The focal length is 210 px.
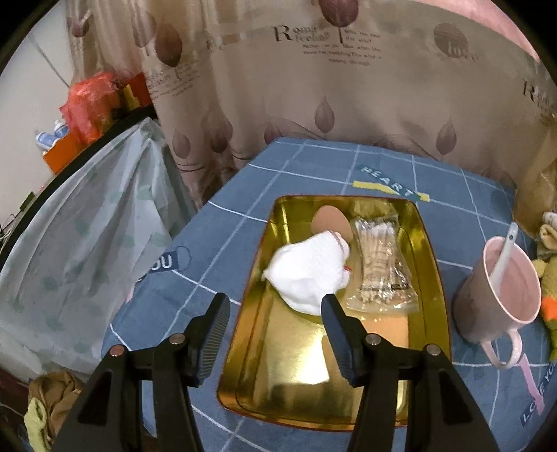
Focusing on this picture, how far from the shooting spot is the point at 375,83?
307 millimetres

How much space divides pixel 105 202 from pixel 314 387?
66.9 centimetres

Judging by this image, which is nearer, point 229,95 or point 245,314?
point 245,314

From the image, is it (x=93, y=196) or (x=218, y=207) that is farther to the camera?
(x=93, y=196)

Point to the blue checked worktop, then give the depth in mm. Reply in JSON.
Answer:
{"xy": [216, 243], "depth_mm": 290}

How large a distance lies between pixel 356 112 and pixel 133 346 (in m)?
0.565

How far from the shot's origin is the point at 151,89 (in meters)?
0.355

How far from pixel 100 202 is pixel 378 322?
0.700 m

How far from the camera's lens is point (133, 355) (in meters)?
0.064

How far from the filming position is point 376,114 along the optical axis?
14.20 inches

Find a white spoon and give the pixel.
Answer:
(505,254)

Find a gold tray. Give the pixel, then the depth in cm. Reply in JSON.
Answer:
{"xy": [433, 278], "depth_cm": 15.5}

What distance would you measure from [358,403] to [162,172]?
27.82 inches

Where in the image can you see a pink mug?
(504, 290)

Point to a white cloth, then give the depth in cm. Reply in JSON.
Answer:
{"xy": [308, 275], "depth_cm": 19.5}

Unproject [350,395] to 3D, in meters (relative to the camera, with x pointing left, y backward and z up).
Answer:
(-0.066, -0.141, -0.136)

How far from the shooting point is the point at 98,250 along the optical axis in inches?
18.95

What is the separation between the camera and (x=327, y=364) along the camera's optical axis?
0.167 meters

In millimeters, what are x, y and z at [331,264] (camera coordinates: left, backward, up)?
(-53, -194, -23)

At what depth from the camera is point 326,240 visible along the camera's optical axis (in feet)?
0.687

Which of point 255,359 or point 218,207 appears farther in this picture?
point 218,207

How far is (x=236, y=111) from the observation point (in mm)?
448
